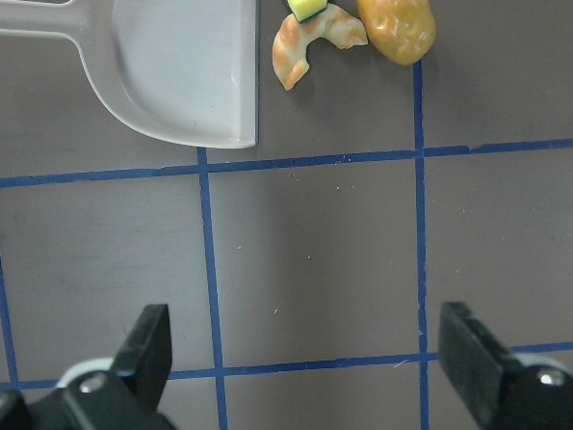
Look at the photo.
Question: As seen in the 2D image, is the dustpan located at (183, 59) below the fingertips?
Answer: No.

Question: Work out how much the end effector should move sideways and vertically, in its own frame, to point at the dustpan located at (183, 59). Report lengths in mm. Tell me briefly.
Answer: You'd move 114 millimeters to the left and 116 millimeters up.

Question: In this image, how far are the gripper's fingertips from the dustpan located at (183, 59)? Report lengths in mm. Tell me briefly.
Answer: It measures 384 millimeters.

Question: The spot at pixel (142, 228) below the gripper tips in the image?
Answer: No.

